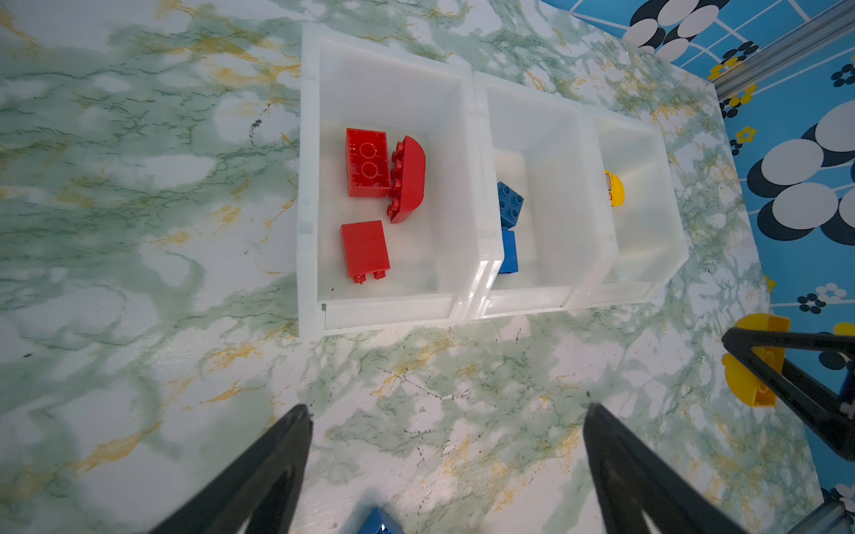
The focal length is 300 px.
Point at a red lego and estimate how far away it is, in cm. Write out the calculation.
Location: (408, 158)
Edges: (404, 220), (411, 137)
Size in pixels = √((411 - 404)² + (220 - 137)²) = 83 px
True size ≈ 6.5 cm
Distance from the camera = focal length × true size / size in pixels = 300 × 6.5 / 83 = 23.5 cm
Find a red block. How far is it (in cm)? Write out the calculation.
Location: (363, 236)
Edges: (361, 222), (369, 273)
Size in pixels = √((369 - 361)² + (273 - 222)²) = 52 px
True size ≈ 3.8 cm
Distance from the camera = focal length × true size / size in pixels = 300 × 3.8 / 52 = 21.9 cm
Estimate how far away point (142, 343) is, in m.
0.184
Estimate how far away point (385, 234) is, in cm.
26.0
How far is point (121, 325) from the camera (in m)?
0.182
